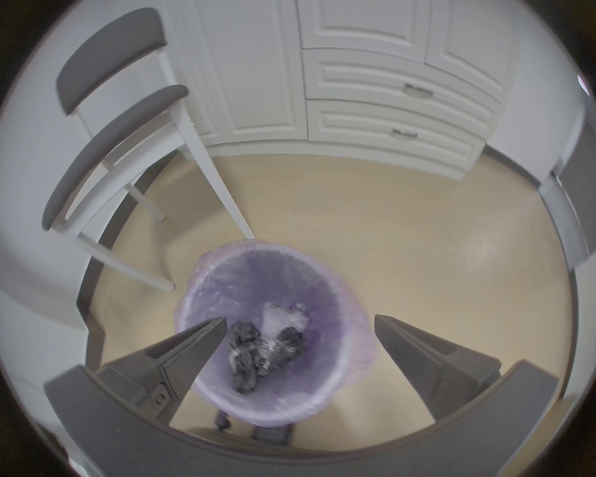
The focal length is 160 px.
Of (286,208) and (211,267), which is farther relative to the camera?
(286,208)

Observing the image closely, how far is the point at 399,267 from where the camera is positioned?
1.405ft

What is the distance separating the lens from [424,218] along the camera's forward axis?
0.500 meters

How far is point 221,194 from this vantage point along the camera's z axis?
0.331 metres

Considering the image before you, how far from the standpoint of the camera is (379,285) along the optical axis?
412 mm

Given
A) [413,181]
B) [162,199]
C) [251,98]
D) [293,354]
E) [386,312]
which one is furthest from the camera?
[162,199]

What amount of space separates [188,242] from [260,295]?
0.456 m

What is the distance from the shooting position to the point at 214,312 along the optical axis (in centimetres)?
22.8

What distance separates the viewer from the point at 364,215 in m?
0.528

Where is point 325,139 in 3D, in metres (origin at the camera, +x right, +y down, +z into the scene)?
(0.120, -0.431, 0.627)

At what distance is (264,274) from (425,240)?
21.09 inches

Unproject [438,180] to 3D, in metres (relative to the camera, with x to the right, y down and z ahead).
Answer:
(0.669, -0.278, 0.589)

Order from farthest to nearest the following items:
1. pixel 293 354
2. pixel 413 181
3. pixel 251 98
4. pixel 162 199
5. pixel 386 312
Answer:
1. pixel 162 199
2. pixel 413 181
3. pixel 251 98
4. pixel 386 312
5. pixel 293 354

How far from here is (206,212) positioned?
600 millimetres

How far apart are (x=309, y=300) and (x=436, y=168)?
848 millimetres

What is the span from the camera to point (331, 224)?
0.522m

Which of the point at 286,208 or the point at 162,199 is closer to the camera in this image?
the point at 286,208

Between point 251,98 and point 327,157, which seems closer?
point 251,98

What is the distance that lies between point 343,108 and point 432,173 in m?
0.530

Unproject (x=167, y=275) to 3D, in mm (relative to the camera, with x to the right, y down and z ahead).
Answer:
(-477, 132, 479)

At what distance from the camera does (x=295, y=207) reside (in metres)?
0.569

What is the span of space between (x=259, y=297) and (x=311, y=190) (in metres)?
0.464

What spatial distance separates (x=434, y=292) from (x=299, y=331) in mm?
423
